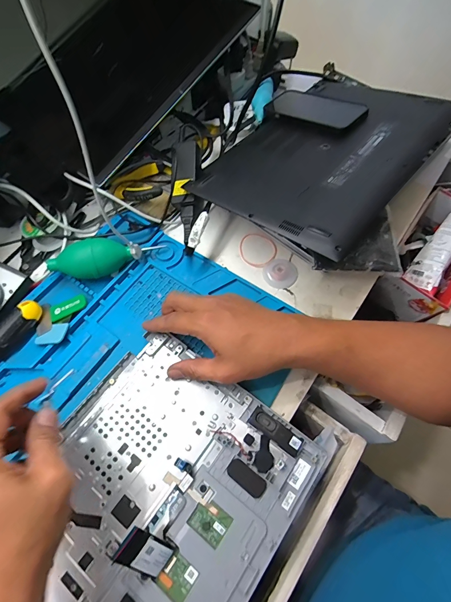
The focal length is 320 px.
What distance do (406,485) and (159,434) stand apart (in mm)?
1041

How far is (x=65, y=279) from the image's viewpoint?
41.9 cm

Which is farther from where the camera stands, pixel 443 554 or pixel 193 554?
pixel 193 554

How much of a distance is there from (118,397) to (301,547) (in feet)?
0.791

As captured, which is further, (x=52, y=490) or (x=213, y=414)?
(x=213, y=414)

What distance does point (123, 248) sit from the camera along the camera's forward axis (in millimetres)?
417

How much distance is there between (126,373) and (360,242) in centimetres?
32.4

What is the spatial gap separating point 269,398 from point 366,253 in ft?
0.701

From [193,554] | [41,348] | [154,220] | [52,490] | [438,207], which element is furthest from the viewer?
[438,207]

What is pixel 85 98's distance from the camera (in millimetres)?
475

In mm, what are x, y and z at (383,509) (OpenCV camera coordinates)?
(224, 295, 450)

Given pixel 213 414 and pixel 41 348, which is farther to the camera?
pixel 41 348

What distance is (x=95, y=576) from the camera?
0.284 metres

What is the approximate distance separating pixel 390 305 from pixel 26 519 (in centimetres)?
48.8

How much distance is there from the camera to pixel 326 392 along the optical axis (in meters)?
0.387

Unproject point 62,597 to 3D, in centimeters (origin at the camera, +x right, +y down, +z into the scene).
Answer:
(-14.2, 25.7, 27.6)

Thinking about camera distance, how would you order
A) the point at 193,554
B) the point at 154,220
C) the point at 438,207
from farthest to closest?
the point at 438,207 → the point at 154,220 → the point at 193,554

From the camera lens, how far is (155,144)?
0.550 meters

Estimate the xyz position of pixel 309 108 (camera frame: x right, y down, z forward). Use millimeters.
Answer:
(147, -337, 556)

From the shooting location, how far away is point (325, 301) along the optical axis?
1.347 feet

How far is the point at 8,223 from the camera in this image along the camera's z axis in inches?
17.89

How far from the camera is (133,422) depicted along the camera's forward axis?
1.117ft

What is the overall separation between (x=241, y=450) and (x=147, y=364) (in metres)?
0.141
